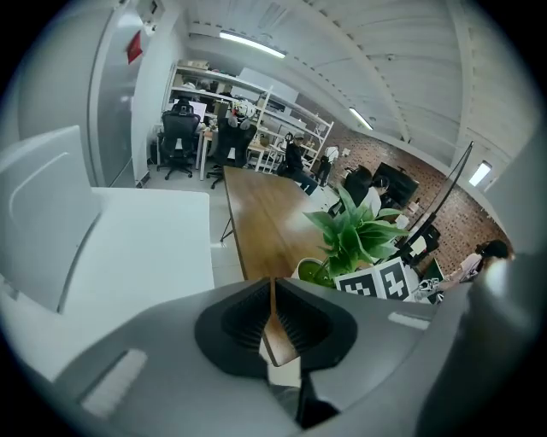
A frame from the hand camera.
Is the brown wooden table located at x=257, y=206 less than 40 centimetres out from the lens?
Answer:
No.
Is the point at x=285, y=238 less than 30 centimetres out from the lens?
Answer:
No.
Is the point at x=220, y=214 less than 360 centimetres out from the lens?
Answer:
Yes.
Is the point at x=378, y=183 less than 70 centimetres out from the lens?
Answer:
No.
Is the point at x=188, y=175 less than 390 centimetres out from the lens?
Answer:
Yes.
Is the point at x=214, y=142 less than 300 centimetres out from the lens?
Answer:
Yes.
